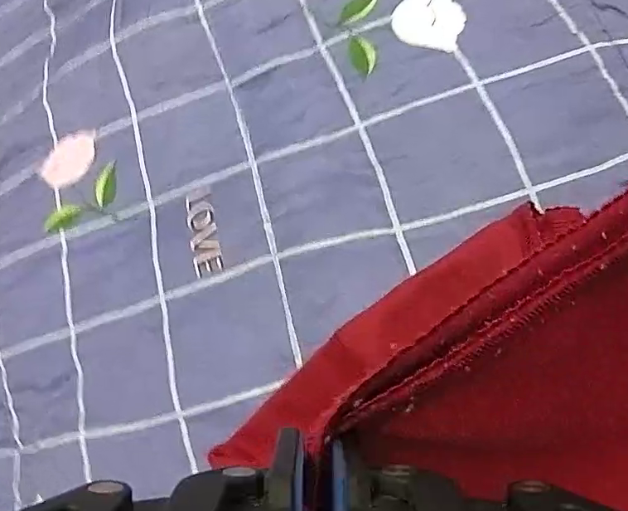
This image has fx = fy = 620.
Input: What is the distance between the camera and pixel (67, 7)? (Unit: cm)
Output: About 47.1 cm
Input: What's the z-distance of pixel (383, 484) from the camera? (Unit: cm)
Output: About 10.8 cm
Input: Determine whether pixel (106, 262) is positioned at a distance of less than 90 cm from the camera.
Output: Yes
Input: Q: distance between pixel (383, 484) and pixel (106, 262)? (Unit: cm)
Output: About 30.4 cm
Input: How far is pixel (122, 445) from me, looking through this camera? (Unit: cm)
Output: About 32.3 cm
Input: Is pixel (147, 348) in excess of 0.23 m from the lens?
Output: Yes
